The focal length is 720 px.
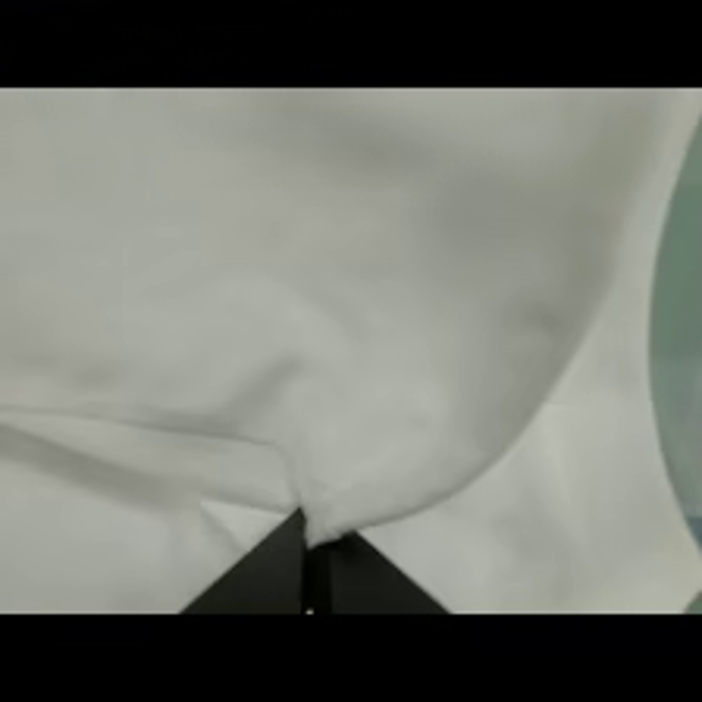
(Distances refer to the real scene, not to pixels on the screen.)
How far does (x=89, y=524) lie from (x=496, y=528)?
12.3 centimetres

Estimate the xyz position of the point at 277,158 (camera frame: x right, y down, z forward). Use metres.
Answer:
(-0.007, -0.057, 0.175)

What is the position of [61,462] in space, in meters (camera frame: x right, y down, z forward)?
(-0.074, 0.022, 0.220)

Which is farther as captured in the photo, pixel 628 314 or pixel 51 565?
pixel 51 565

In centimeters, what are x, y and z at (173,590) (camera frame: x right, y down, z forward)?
(-4.1, 6.3, 22.6)

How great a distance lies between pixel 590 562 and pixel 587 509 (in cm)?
1.6

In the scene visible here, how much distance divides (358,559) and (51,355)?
108mm

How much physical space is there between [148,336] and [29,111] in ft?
0.210

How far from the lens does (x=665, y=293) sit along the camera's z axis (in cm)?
16.6

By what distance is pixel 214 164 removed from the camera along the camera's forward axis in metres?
0.177

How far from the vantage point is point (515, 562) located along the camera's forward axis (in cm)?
19.9

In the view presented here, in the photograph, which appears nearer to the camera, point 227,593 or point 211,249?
point 227,593

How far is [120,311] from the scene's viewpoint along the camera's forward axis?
19.9cm

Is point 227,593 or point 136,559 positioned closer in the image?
point 227,593

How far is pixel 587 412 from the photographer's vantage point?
18.4cm

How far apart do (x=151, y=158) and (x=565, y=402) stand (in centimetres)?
12.2

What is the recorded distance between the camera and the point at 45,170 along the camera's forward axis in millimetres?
187

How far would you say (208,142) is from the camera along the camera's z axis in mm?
175

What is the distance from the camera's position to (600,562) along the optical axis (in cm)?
19.4

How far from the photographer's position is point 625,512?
18.8cm

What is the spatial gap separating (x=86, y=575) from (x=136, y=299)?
0.309 ft
